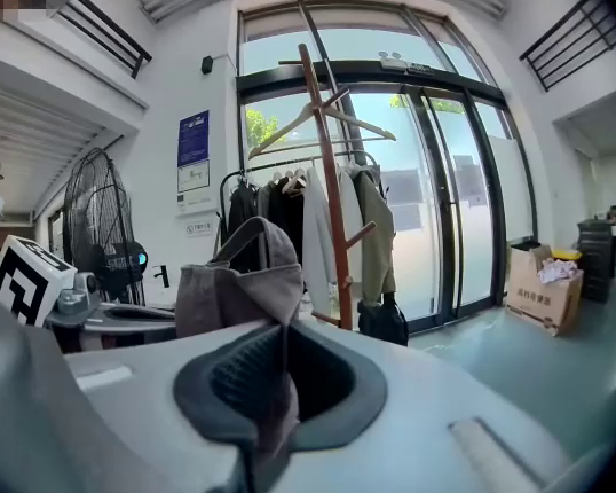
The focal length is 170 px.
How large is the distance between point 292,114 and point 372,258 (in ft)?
4.81

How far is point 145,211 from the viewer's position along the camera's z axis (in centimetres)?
110.2

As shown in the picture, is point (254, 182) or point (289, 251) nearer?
point (289, 251)

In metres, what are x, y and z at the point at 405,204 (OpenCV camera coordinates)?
(0.835, -0.342, 1.367)

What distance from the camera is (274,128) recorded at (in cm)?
135.7

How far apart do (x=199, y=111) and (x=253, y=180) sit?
0.85 metres

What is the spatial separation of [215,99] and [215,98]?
13 mm

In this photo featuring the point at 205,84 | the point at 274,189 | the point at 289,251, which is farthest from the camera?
the point at 205,84

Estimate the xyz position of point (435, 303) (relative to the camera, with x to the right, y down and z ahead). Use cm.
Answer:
(121.1, 54.2, 144.6)

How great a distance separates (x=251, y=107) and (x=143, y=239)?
5.251 feet

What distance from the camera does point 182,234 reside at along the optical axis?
1107 millimetres

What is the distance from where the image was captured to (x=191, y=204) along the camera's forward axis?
3.519 feet

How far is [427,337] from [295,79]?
2.67 metres

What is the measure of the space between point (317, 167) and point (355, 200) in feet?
1.36

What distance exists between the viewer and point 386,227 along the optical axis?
0.76 metres

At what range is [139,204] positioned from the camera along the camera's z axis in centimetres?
110.1

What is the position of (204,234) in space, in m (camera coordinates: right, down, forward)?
(-0.737, -0.080, 1.103)

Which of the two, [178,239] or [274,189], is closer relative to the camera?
[274,189]

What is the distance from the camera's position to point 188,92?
98.6cm

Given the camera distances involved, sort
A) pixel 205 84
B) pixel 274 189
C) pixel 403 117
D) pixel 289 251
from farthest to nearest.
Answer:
pixel 403 117, pixel 205 84, pixel 274 189, pixel 289 251

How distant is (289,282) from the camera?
4.41 inches

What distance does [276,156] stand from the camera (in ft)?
4.51
